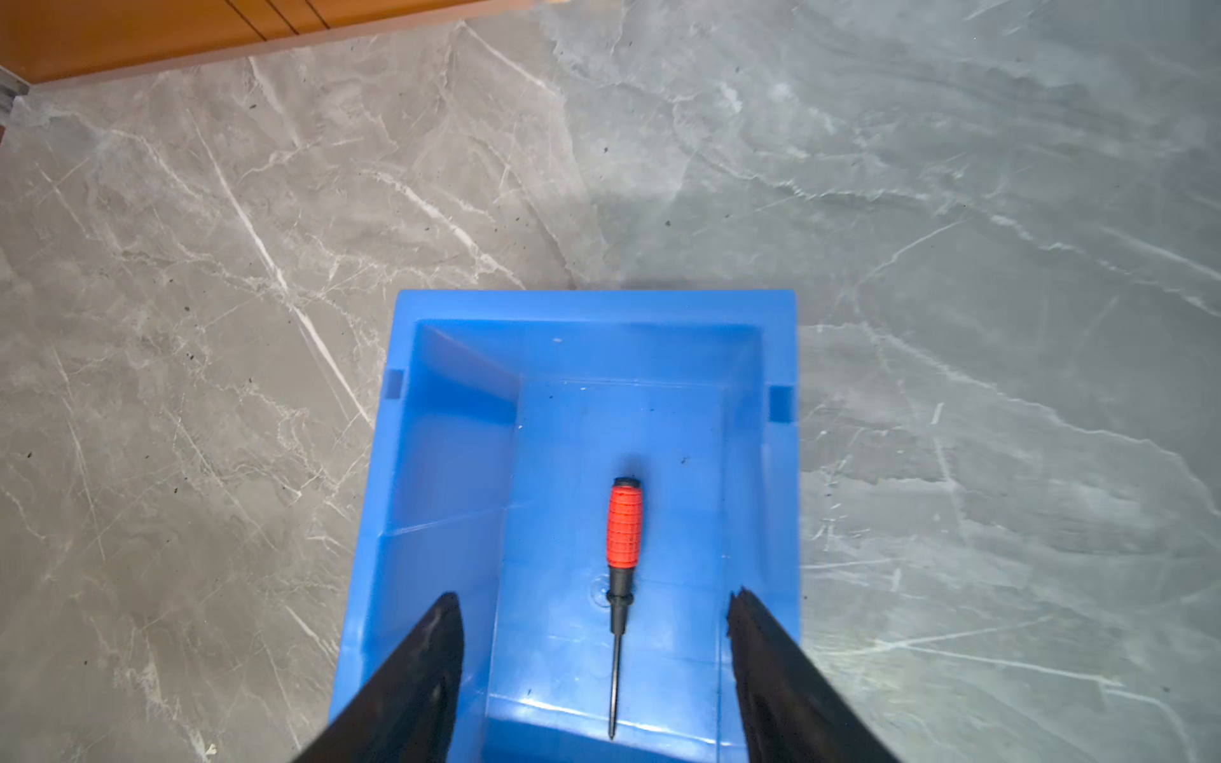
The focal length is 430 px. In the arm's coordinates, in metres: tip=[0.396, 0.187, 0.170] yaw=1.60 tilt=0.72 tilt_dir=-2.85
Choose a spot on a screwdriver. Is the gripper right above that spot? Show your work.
Screwdriver: at (625, 520)
Spot straight below the gripper: (653, 529)
Gap right in the image ~ -0.013 m
Gap up in the image ~ 0.005 m
Image right, in the arm's axes = (cos(yaw), sin(yaw)) = (cos(1.60), sin(1.60)) = (-0.029, 1.000)
Image up, in the arm's axes = (-sin(yaw), cos(yaw)) = (-1.000, -0.029)
Move = gap right * image right + gap up * image up = -0.013 * (-0.029, 1.000) + 0.005 * (-1.000, -0.029) = (-0.005, -0.013) m
New position = tip + move = (0.396, 0.187) + (-0.005, -0.013) = (0.391, 0.174) m
Length of the move = sqrt((-0.005)**2 + (-0.013)**2) = 0.014 m
Lined up (within 0.02 m)? 0.014 < 0.02, so yes
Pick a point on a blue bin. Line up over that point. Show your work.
Blue bin: at (544, 393)
Spot straight below the gripper: (653, 529)
Gap right in the image ~ -0.064 m
Gap up in the image ~ 0.074 m
Image right, in the arm's axes = (cos(yaw), sin(yaw)) = (cos(1.60), sin(1.60)) = (-0.029, 1.000)
Image up, in the arm's axes = (-sin(yaw), cos(yaw)) = (-1.000, -0.029)
Move = gap right * image right + gap up * image up = -0.064 * (-0.029, 1.000) + 0.074 * (-1.000, -0.029) = (-0.072, -0.066) m
New position = tip + move = (0.396, 0.187) + (-0.072, -0.066) = (0.324, 0.121) m
Length of the move = sqrt((-0.072)**2 + (-0.066)**2) = 0.098 m
Already lined up (within 0.02 m)? 0.098 >= 0.02, so no
